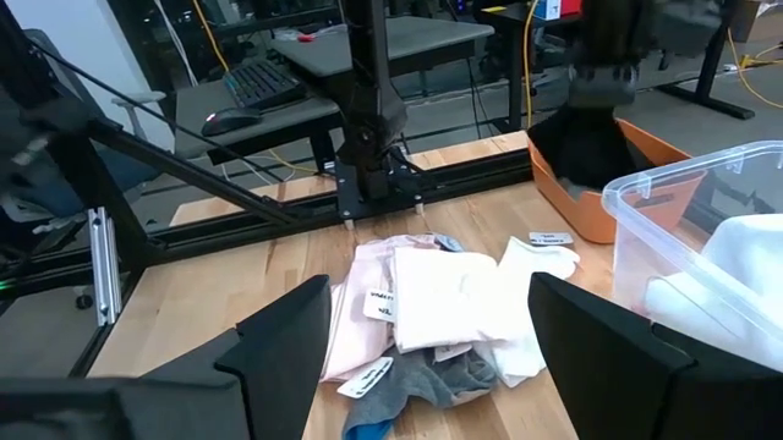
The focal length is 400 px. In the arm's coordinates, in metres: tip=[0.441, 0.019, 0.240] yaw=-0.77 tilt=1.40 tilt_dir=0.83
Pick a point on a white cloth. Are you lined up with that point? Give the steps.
White cloth: at (515, 356)
Spot straight below the gripper: below the picture
Gap right in the picture ~ 0.052 m
Gap up in the picture ~ 0.163 m
Picture right, in the arm's axes = (cos(yaw), sin(yaw)) = (cos(-0.77), sin(-0.77)) = (0.718, -0.696)
Picture up, in the arm's axes = (-sin(yaw), cos(yaw)) = (0.696, 0.718)
Move = gap right * picture right + gap up * picture up = 0.052 * (0.718, -0.696) + 0.163 * (0.696, 0.718) = (0.151, 0.081) m
Goal = tip + move = (0.441, 0.019) + (0.151, 0.081) = (0.592, 0.100) m
Distance to move = sqrt(0.151**2 + 0.081**2) = 0.171 m
Lined up (within 0.02 m)? 0.171 >= 0.02, so no
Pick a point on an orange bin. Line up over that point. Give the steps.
Orange bin: at (582, 213)
Spot straight below the gripper: below the picture
Gap right in the picture ~ 0.172 m
Gap up in the picture ~ 0.324 m
Picture right, in the arm's axes = (cos(yaw), sin(yaw)) = (cos(-0.77), sin(-0.77)) = (0.718, -0.696)
Picture up, in the arm's axes = (-sin(yaw), cos(yaw)) = (0.696, 0.718)
Move = gap right * picture right + gap up * picture up = 0.172 * (0.718, -0.696) + 0.324 * (0.696, 0.718) = (0.349, 0.113) m
Goal = tip + move = (0.441, 0.019) + (0.349, 0.113) = (0.790, 0.132) m
Distance to move = sqrt(0.349**2 + 0.113**2) = 0.367 m
Lined up already (within 0.02 m)? 0.367 >= 0.02, so no
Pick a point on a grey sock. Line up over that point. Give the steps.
Grey sock: at (458, 379)
Spot straight below the gripper: below the picture
Gap right in the picture ~ -0.002 m
Gap up in the picture ~ 0.140 m
Picture right, in the arm's axes = (cos(yaw), sin(yaw)) = (cos(-0.77), sin(-0.77)) = (0.718, -0.696)
Picture up, in the arm's axes = (-sin(yaw), cos(yaw)) = (0.696, 0.718)
Move = gap right * picture right + gap up * picture up = -0.002 * (0.718, -0.696) + 0.140 * (0.696, 0.718) = (0.096, 0.102) m
Goal = tip + move = (0.441, 0.019) + (0.096, 0.102) = (0.537, 0.121) m
Distance to move = sqrt(0.096**2 + 0.102**2) = 0.140 m
Lined up already (within 0.02 m)? 0.140 >= 0.02, so no
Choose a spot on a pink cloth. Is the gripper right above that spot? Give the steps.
Pink cloth: at (360, 335)
Spot straight below the gripper: below the picture
Gap right in the picture ~ -0.090 m
Gap up in the picture ~ 0.190 m
Picture right, in the arm's axes = (cos(yaw), sin(yaw)) = (cos(-0.77), sin(-0.77)) = (0.718, -0.696)
Picture up, in the arm's axes = (-sin(yaw), cos(yaw)) = (0.696, 0.718)
Move = gap right * picture right + gap up * picture up = -0.090 * (0.718, -0.696) + 0.190 * (0.696, 0.718) = (0.068, 0.199) m
Goal = tip + move = (0.441, 0.019) + (0.068, 0.199) = (0.509, 0.218) m
Distance to move = sqrt(0.068**2 + 0.199**2) = 0.210 m
Lined up (within 0.02 m)? 0.210 >= 0.02, so no
